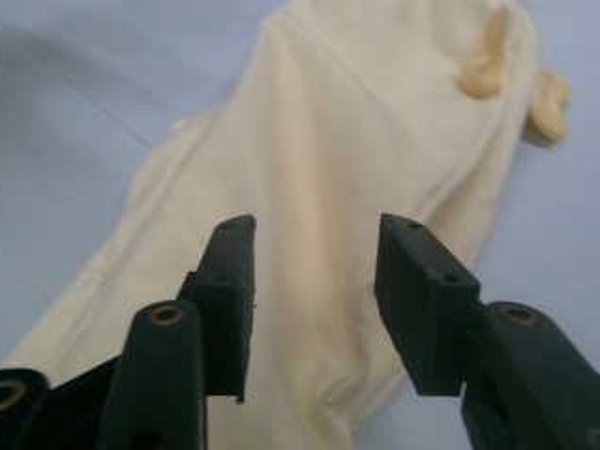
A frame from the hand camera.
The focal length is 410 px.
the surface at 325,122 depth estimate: 0.20 metres
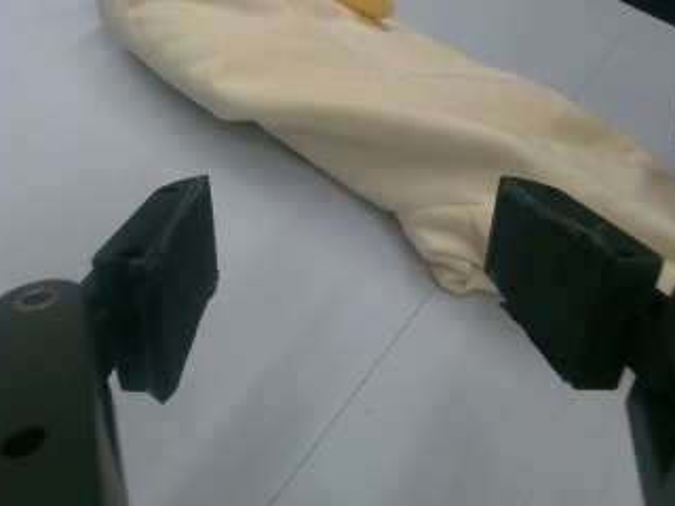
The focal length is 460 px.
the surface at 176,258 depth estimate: 0.09 metres
